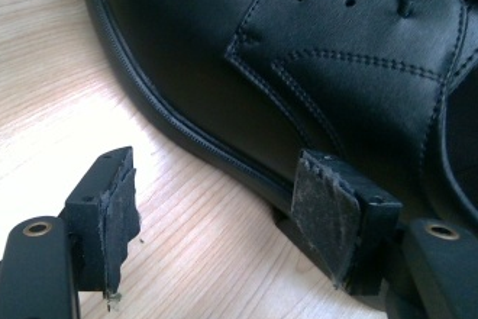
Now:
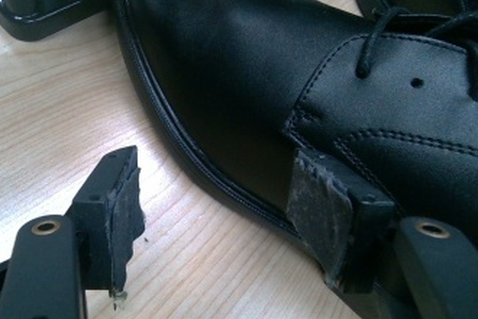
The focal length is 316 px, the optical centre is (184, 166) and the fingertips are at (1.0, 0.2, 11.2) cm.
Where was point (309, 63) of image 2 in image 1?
out of view
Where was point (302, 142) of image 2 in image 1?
[242, 67]
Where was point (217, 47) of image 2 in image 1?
out of view
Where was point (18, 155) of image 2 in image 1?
out of view
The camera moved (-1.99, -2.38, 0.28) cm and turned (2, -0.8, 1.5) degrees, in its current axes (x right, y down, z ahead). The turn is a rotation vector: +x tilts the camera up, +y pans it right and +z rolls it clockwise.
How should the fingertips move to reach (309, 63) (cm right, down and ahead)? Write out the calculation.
In image 1: out of view, so can't triangulate
Depth: about 10.7 cm
Right of the camera = (x - centre x) * depth / focal length = (309 - 184) * 10.7 / 316 = 4.2 cm
Down from the camera = (y - centre y) * depth / focal length = (63 - 166) * 10.7 / 316 = -3.5 cm
From the fingertips = (right, down, depth) - fingertips = (4.2, -3.5, 10.7) - (1.0, 0.2, 11.2) = (3.2, -3.7, -0.5) cm
Between the fingers? no
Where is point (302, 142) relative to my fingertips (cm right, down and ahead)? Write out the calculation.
In image 1: (242, 67)
Lens distortion: small
With the camera's turn undone = (242, 67) rotated by (-2, 0.8, -1.5) degrees = (243, 77)
Parallax in y = 77 - 142 = -65 px
Pixels from centre = 77 - 166 = -89 px
Depth = (focal length * move down - pixels from centre * move ahead) / parallax = (316 * (-2.38) - (-89) * 0.28) / (-65) = (-752.08 - (-24.92)) / (-65) = -727.16 / (-65) = 11.2 cm
Right of the camera = (x - centre x) * depth / focal length = (302 - 184) * 11.2 / 316 = 4.2 cm
Down from the camera = (y - centre y) * depth / focal length = (142 - 166) * 11.2 / 316 = -0.9 cm
From the fingertips = (right, down, depth) - fingertips = (4.2, -0.9, 11.2) - (1.0, 0.2, 11.2) = (3.2, -1.1, 0.0) cm
Between the fingers? maybe
